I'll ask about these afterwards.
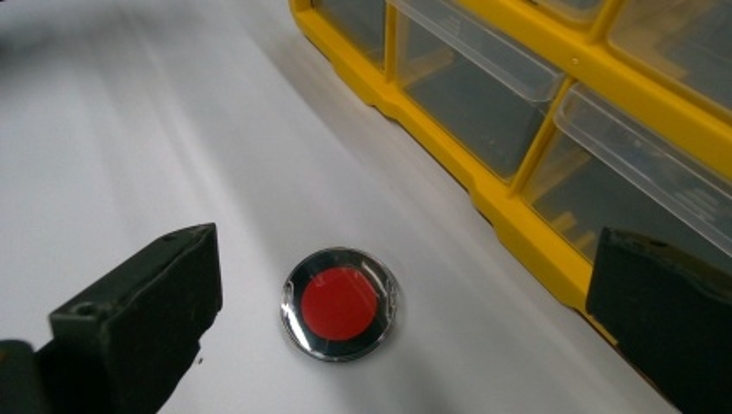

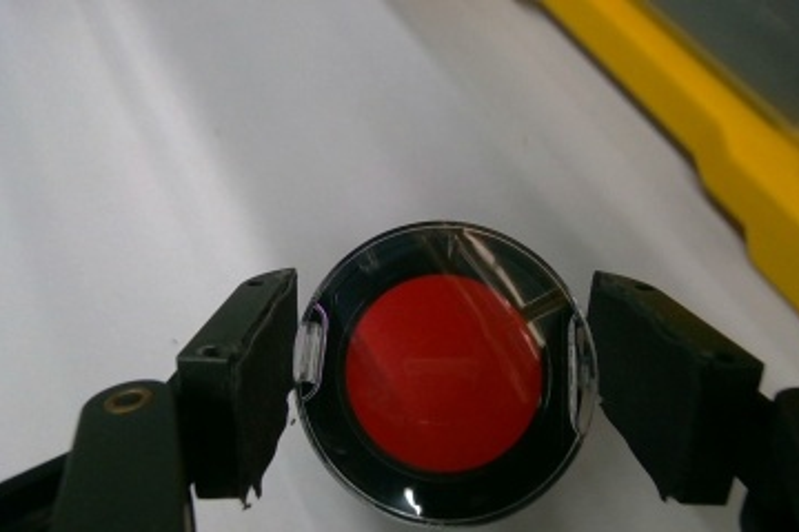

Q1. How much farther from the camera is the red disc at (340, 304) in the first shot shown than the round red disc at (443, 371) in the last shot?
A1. 4.6 in

